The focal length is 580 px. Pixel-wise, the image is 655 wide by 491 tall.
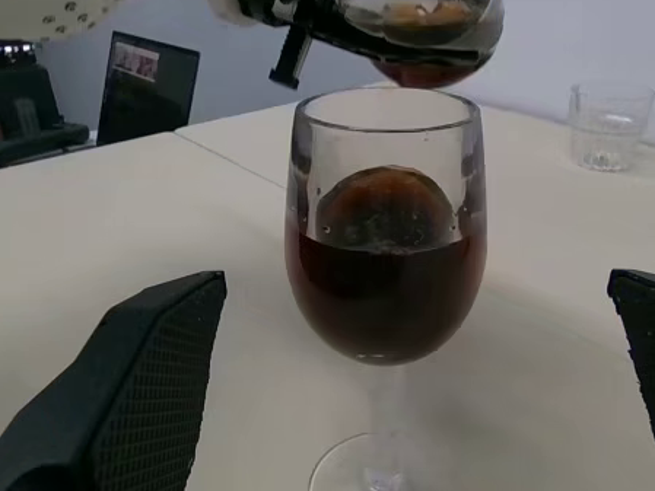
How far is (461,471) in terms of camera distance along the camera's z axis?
10.45 inches

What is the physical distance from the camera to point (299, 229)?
0.626 feet

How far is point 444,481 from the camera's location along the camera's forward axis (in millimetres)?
261

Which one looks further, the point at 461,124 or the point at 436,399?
the point at 436,399

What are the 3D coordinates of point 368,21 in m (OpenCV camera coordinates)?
(0.016, -0.089, 0.225)

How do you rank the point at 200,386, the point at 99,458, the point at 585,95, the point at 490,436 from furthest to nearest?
the point at 585,95
the point at 490,436
the point at 200,386
the point at 99,458

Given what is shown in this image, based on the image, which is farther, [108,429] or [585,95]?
[585,95]

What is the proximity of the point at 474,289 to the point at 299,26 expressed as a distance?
14.1 cm

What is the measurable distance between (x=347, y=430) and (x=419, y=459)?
0.128 feet

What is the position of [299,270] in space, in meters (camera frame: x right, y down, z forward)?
(-0.009, 0.008, 0.195)

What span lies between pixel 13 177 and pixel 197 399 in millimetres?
626

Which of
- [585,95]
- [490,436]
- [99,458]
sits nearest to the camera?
[99,458]

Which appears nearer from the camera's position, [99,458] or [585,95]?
[99,458]

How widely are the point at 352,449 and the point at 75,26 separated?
0.827 feet

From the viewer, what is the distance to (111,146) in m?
0.703

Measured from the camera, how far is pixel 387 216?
0.176 meters

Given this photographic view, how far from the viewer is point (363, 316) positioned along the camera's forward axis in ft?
0.605

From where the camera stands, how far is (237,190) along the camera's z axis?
0.573 m

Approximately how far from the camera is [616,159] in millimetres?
581

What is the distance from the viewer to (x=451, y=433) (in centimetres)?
28.6

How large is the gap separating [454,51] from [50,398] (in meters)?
0.211

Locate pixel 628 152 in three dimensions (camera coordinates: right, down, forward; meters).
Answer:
(0.313, -0.097, 0.577)
